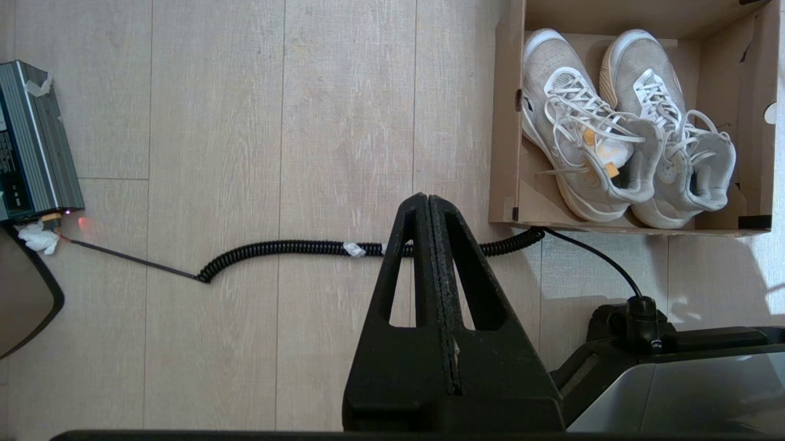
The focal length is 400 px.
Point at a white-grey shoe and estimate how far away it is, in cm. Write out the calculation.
Position in the image: (639, 81)
Edges: (642, 30), (693, 215)
Apparent span = sqrt((693 - 642)**2 + (215 - 30)**2) = 192 px
Physical span ~ 28.1 cm
Distance from the camera = focal length * physical span / apparent span = 400 * 28.1 / 192 = 58.5 cm
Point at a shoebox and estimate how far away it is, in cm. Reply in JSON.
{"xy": [718, 34], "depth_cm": 61.4}
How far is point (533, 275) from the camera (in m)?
0.644
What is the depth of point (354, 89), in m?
0.642
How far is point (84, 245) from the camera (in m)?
0.628
